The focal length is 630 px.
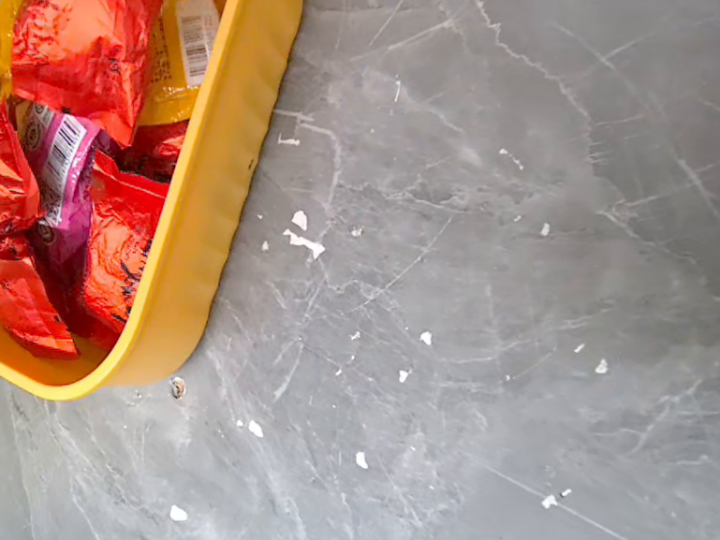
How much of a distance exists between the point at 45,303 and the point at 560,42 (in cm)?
24.4

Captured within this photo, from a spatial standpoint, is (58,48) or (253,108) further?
(253,108)

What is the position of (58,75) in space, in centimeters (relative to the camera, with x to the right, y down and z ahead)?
(-12.2, -7.4, 24.3)

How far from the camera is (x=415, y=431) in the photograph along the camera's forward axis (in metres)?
0.265

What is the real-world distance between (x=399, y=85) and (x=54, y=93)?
15.1cm

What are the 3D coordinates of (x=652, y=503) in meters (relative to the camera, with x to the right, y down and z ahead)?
(0.097, 0.075, 0.233)

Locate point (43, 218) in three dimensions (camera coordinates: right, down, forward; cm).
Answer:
(-15.9, -2.4, 29.5)

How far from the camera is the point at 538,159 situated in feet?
0.886

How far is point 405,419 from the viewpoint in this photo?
0.878 feet

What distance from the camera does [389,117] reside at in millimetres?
297

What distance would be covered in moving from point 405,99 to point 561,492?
0.165m

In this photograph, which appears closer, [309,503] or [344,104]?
[309,503]

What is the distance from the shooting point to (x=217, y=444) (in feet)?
0.975

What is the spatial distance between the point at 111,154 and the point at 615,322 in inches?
8.93

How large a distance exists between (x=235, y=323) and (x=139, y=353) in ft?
0.192

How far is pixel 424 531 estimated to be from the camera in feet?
0.840

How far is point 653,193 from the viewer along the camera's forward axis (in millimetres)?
253

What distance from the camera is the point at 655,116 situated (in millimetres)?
258

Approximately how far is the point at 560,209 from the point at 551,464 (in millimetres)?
90

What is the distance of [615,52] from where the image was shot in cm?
26.8

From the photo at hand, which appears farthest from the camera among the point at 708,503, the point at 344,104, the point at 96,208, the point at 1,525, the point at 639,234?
the point at 1,525

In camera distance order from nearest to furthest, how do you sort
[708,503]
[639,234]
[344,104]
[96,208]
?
[708,503] → [639,234] → [96,208] → [344,104]
